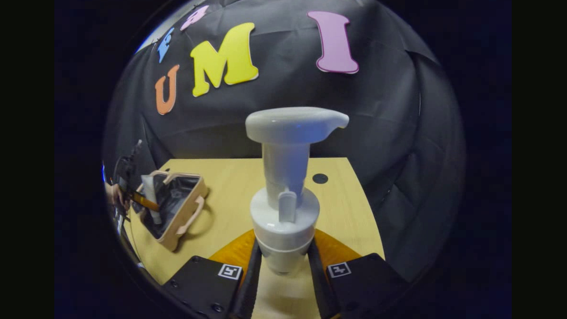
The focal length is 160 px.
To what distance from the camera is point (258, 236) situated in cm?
8.9

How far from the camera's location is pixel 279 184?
0.075 m

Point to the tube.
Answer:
(150,195)

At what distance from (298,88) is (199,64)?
494 mm

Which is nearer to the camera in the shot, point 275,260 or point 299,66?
point 275,260

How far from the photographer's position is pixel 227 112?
636 millimetres

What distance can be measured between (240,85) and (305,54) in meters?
0.294

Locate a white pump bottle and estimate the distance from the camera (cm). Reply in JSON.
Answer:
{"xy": [287, 195], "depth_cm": 7.4}

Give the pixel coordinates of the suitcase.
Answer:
[180, 210]

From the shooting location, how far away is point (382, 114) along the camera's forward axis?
1.821 ft

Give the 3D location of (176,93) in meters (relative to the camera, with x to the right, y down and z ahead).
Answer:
(-0.563, -0.421, 0.623)

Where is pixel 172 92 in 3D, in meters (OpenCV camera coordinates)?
(-0.590, -0.434, 0.610)

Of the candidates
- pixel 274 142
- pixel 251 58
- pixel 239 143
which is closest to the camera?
pixel 274 142

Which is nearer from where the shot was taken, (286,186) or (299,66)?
(286,186)

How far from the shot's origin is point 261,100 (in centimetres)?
58.4

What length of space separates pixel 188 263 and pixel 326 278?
0.265 feet

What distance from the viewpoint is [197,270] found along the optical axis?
0.054 m

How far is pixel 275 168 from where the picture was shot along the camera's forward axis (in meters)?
0.071

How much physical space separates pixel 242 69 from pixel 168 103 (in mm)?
475

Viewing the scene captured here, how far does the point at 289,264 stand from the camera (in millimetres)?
106
